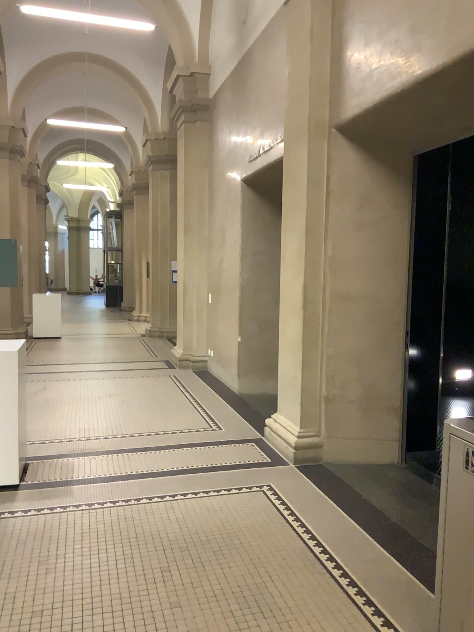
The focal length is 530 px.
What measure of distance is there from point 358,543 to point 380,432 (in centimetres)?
147

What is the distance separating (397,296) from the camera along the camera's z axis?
14.2ft

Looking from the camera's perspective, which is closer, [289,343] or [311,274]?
[311,274]

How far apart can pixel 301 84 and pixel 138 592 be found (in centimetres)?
389

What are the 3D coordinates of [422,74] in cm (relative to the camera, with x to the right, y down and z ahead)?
(109, -137, 307)

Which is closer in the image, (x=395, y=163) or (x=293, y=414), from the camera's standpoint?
(x=395, y=163)

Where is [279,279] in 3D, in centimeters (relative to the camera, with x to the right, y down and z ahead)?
(39, -28, 484)

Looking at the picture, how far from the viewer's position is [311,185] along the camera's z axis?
4.33 metres

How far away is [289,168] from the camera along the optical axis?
455 centimetres

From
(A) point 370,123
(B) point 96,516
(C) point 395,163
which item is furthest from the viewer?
(C) point 395,163

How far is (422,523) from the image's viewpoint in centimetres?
333

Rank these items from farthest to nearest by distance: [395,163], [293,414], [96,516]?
[293,414] > [395,163] > [96,516]

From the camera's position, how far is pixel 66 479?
3900 mm

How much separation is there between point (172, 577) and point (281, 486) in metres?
1.32

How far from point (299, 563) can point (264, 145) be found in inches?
136

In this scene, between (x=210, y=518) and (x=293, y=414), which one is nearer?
(x=210, y=518)

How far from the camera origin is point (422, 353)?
445cm

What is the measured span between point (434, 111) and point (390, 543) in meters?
2.67

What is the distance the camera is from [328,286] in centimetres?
436

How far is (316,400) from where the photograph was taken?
4.41 m

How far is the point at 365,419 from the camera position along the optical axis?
4398mm

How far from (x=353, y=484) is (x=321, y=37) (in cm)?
351

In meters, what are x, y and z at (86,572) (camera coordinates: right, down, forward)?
(-0.77, 1.36, 2.72)
